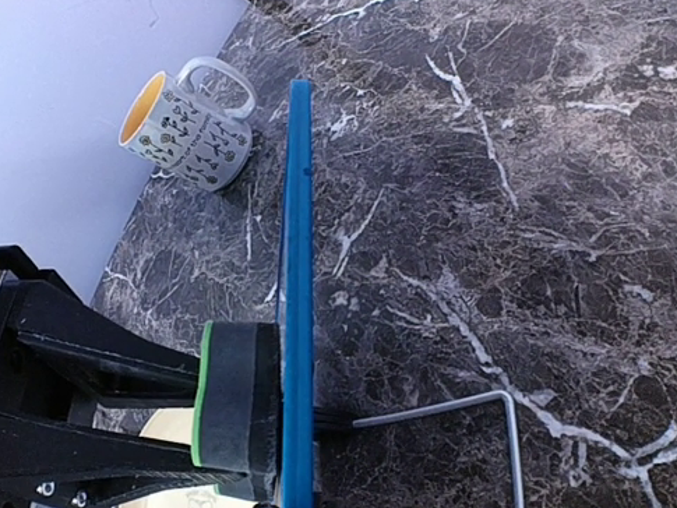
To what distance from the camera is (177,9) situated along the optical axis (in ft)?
2.267

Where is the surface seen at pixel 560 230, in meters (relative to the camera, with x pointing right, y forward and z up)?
(0.117, 0.234, 0.013)

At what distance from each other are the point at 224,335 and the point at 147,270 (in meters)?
0.499

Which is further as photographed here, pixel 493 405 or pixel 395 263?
pixel 395 263

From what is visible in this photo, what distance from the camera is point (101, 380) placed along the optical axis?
146 mm

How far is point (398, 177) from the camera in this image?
0.330m

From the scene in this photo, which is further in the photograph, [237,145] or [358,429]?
[237,145]

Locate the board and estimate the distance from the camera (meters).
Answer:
(298, 222), 0.109 meters

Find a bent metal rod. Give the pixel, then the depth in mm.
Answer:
[512,426], 212 mm

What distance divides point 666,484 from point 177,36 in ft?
2.687

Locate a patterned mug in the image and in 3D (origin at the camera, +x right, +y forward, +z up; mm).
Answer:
(187, 124), at (-142, 431, 125)

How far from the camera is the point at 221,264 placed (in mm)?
445

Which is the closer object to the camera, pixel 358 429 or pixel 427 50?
pixel 358 429

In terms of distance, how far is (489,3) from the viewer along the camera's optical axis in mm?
332

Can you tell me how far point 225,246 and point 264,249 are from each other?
64mm

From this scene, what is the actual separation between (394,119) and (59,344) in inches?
11.59

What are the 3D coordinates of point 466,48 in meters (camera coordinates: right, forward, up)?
(0.099, 0.332, 0.155)

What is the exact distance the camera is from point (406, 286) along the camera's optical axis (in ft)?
0.950

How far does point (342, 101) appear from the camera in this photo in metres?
0.412

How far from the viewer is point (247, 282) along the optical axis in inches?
15.91
